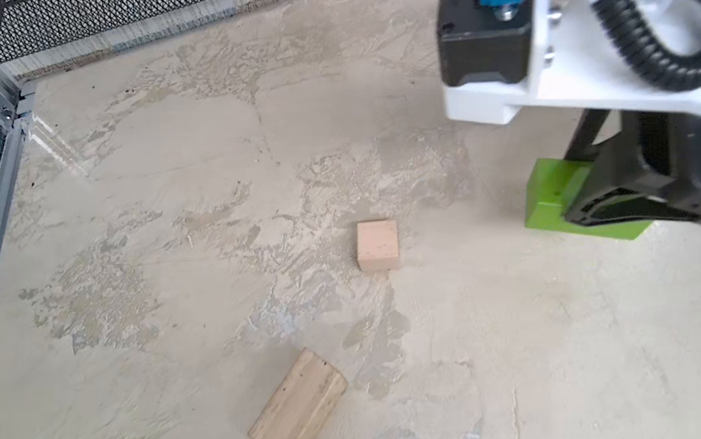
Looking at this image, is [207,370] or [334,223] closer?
[207,370]

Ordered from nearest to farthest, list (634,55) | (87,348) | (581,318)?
(634,55), (581,318), (87,348)

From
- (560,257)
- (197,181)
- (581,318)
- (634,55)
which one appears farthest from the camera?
(197,181)

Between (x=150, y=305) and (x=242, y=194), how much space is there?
11.2cm

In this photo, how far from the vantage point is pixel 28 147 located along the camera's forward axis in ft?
1.543

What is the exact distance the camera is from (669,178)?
0.154 meters

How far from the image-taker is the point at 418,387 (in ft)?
0.933

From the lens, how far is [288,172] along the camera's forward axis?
1.284 ft

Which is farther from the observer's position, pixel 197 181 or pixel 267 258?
pixel 197 181

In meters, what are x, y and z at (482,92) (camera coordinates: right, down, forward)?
(0.049, -0.044, 0.170)

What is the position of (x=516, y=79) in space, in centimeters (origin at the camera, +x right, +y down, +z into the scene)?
(6.0, -4.7, 16.3)

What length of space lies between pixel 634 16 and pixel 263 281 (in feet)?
0.908

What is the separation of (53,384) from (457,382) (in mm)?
298

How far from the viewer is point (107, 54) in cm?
52.6

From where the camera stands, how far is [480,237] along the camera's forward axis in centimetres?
32.9

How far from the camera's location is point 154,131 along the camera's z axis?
0.447m

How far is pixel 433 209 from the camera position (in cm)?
34.8

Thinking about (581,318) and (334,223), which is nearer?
(581,318)

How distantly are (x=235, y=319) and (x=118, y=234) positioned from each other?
0.144 meters

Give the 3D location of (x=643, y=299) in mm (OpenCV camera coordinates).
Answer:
(190, 49, 288)

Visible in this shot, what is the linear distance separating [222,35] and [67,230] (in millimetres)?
253

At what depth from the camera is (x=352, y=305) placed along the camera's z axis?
320mm

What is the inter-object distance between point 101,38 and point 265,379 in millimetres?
434
